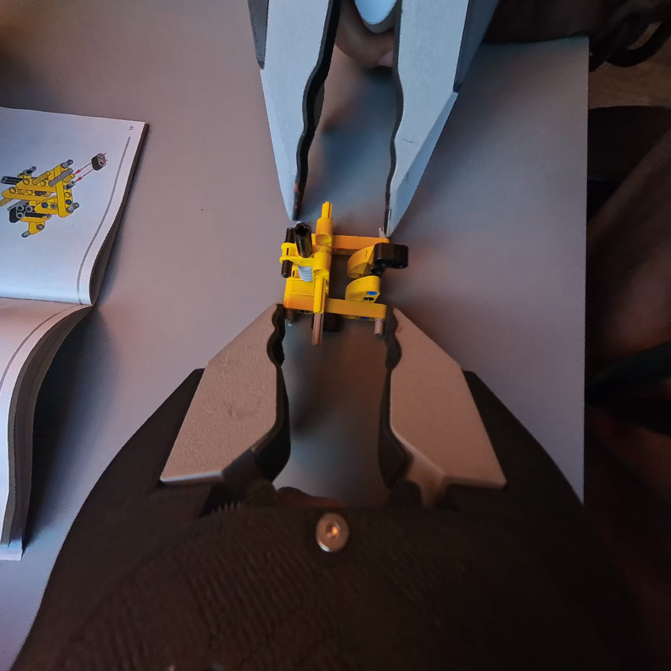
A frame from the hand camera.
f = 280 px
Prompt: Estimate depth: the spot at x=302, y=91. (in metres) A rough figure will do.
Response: 0.12

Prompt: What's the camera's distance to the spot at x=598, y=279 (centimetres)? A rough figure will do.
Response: 17

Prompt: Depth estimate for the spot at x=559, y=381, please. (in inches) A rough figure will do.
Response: 6

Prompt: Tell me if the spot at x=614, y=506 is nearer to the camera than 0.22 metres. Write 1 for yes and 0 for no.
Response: 1

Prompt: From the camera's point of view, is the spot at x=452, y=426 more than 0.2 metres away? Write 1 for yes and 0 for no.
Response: 0

